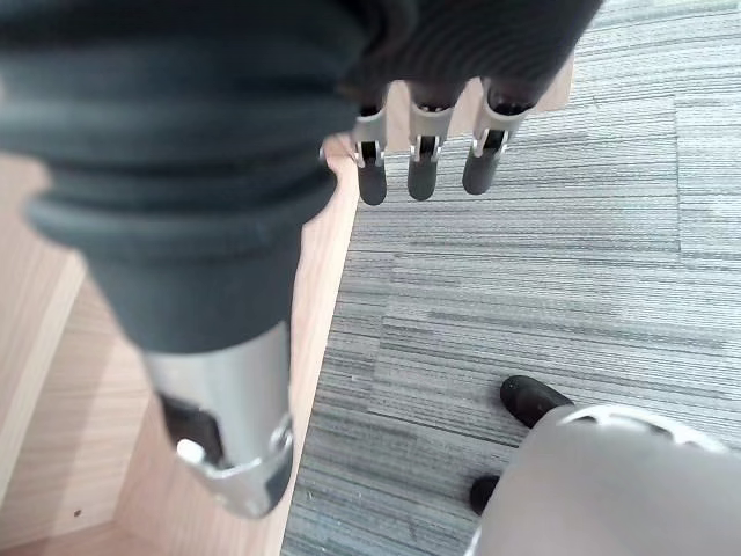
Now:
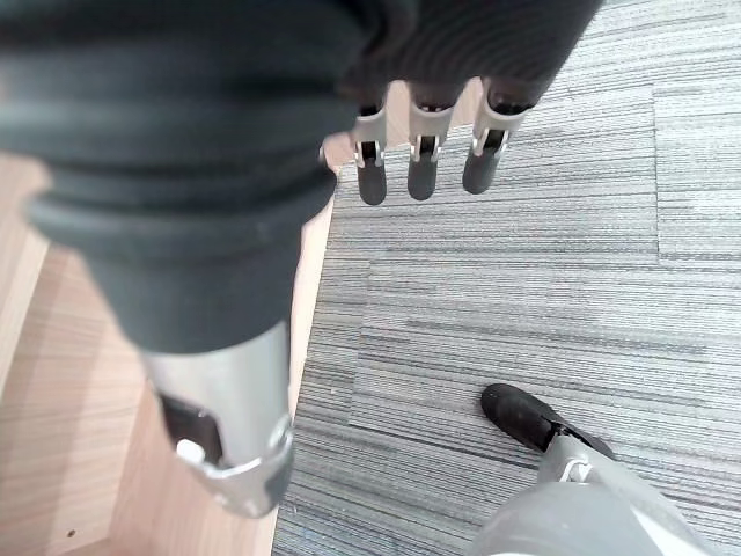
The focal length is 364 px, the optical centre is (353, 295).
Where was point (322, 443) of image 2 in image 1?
[340, 429]
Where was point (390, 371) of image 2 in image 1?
[411, 360]
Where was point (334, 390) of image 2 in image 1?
[354, 378]
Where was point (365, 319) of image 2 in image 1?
[387, 309]
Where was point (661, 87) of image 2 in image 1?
[682, 98]
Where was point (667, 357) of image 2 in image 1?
[688, 350]
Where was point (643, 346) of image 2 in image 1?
[664, 340]
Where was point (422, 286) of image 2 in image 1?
[445, 279]
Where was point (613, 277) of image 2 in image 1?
[636, 274]
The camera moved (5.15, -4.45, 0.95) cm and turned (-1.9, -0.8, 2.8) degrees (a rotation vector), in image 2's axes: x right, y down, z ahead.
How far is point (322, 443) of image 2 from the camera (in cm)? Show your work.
Match in image 1: (340, 429)
Lens distortion: small
Without the rotation = (340, 429) rotated by (1.9, 0.8, -2.8) degrees = (351, 416)
Parallax in x = 351 − 322 = 29 px
Pixels from centre = 351 − 353 = -2 px
Depth = (focal length × move right − pixels from centre × move ahead) ÷ parallax = (364 × 5.15 − (-2) × 0.95) ÷ 29 = (1874.6 − (-1.9)) ÷ 29 = 1876.5 ÷ 29 = 64.7 cm
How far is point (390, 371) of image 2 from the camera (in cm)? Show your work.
Match in image 1: (411, 360)
Lens distortion: small
Without the rotation = (411, 360) rotated by (1.9, 0.8, -2.8) degrees = (419, 345)
Parallax in x = 419 − 390 = 29 px
Pixels from centre = 419 − 353 = 66 px
Depth = (focal length × move right − pixels from centre × move ahead) ÷ parallax = (364 × 5.15 − 66 × 0.95) ÷ 29 = (1874.6 − 62.7) ÷ 29 = 1811.9 ÷ 29 = 62.5 cm
